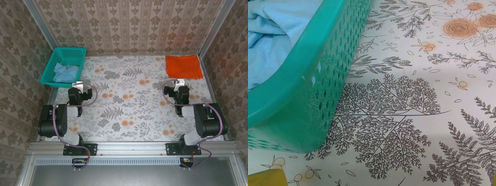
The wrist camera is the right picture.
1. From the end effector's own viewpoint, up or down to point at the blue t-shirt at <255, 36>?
Up.
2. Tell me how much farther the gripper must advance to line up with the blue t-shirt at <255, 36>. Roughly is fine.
139mm.
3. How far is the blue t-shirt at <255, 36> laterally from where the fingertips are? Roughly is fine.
Left: 129mm.
